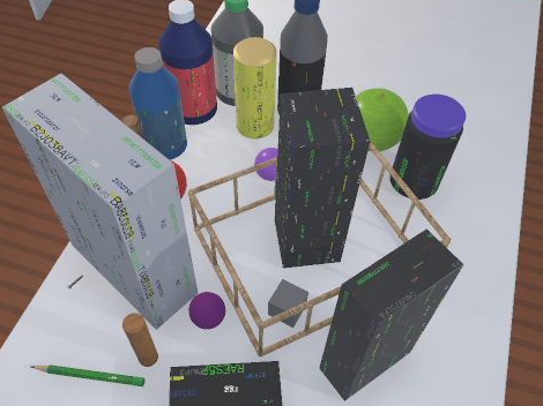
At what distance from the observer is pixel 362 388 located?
1.856ft

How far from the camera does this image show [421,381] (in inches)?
22.57

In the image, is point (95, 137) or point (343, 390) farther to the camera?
point (343, 390)

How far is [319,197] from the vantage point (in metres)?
0.54

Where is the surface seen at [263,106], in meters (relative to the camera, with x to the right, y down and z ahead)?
(-0.010, -0.124, 0.719)

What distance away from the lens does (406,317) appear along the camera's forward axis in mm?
450

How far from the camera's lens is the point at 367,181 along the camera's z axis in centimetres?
72.8

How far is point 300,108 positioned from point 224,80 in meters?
0.29

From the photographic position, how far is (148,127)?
2.273 ft

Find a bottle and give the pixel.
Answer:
(303, 47)

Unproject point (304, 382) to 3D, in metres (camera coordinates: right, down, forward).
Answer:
(0.034, 0.185, 0.569)

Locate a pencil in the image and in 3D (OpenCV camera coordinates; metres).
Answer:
(91, 375), at (-0.184, 0.177, 0.559)

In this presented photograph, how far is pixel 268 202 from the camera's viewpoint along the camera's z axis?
0.70 meters

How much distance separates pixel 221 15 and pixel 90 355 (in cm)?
44.7

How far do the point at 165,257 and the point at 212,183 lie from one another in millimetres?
128

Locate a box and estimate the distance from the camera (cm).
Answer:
(318,173), 51.3 cm

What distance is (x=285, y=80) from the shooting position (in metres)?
0.73

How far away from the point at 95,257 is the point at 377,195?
345 millimetres

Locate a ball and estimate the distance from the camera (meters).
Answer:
(207, 310), 0.573 meters
